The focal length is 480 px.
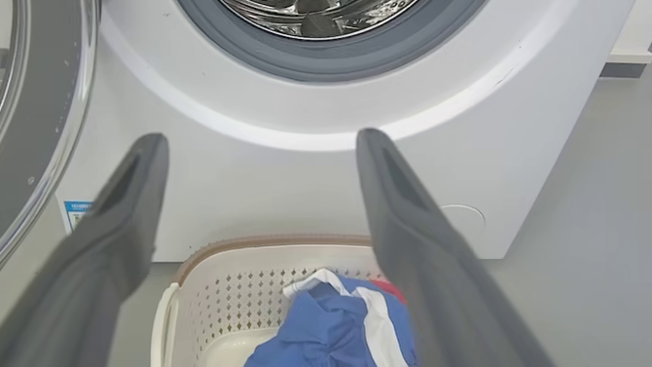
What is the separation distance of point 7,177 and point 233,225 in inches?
13.03

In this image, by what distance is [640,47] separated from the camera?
1250 millimetres

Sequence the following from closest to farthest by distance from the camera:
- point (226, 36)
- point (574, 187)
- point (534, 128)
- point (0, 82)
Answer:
1. point (0, 82)
2. point (226, 36)
3. point (534, 128)
4. point (574, 187)

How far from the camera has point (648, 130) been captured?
1098 mm

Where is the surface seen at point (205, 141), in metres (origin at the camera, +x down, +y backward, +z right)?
(-0.046, -0.520, -0.135)

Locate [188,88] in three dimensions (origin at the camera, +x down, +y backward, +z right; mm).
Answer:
(-101, -492, -149)

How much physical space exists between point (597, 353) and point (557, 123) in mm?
324

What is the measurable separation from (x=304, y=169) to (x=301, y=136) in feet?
0.14

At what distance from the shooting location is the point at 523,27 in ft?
1.62

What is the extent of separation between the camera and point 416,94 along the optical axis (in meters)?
0.54

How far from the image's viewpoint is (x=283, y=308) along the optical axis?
1.996ft

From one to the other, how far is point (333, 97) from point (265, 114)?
0.256 ft

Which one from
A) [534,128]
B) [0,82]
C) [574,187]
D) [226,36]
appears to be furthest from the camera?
[574,187]

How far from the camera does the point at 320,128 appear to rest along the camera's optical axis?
1.796 feet

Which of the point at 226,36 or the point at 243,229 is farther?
the point at 243,229

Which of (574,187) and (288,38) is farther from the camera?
(574,187)

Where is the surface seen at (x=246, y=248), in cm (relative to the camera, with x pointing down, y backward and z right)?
(7.3, -55.1, -9.2)

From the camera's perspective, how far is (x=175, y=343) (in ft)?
1.53

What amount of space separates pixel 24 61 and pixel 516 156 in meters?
0.53

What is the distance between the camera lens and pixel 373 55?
0.50m

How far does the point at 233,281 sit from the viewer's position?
571 millimetres

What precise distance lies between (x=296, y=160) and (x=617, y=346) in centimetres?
50.6

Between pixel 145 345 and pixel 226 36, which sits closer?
pixel 226 36
